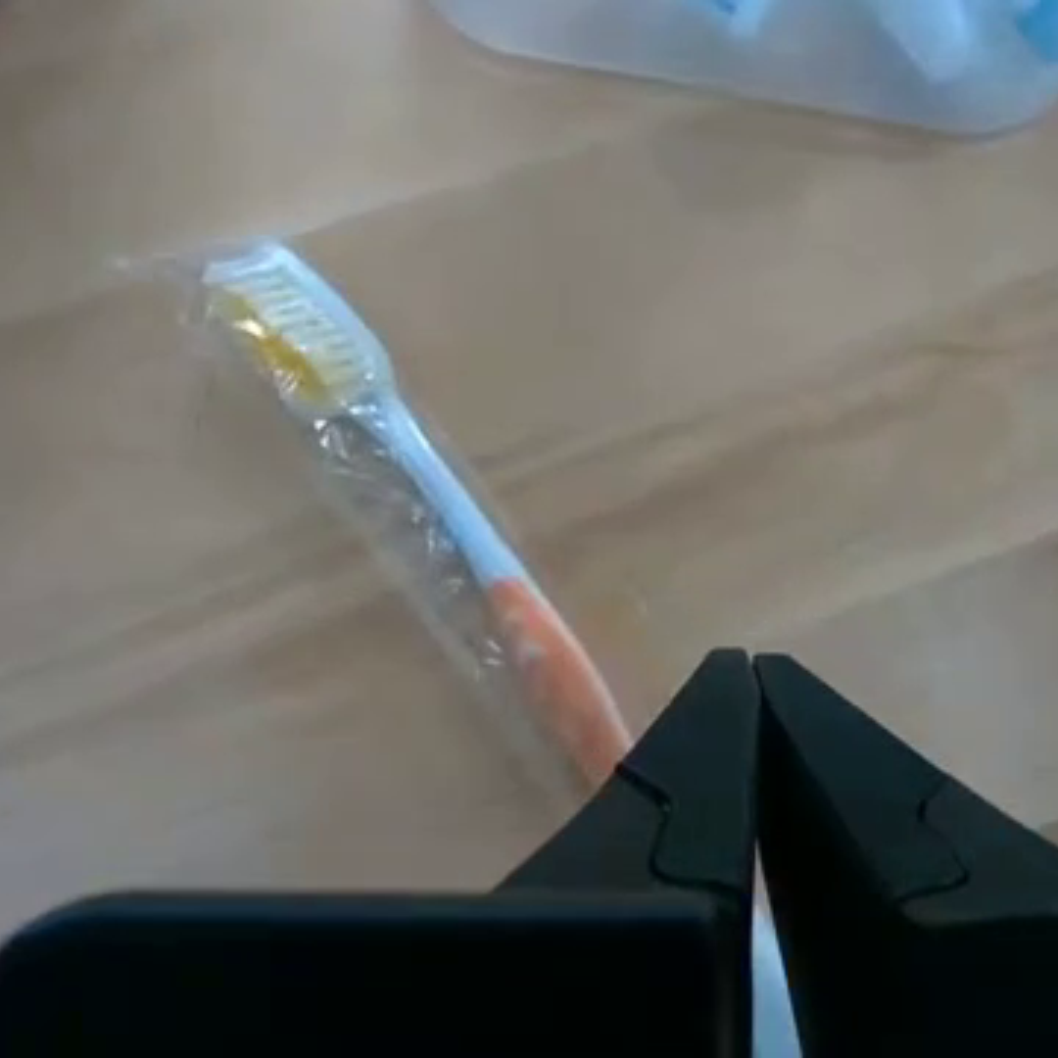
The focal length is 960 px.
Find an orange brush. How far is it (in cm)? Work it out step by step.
Location: (427, 515)
Edges: (367, 543), (457, 476)
Apparent span = sqrt((457 - 367)**2 + (543 - 476)**2) = 112 px
Physical span ~ 1.8 cm
Depth = focal length * physical span / apparent span = 960 * 1.8 / 112 = 15.4 cm
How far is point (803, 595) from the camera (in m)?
0.16
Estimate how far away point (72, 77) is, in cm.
15.7
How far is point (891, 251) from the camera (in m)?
0.17
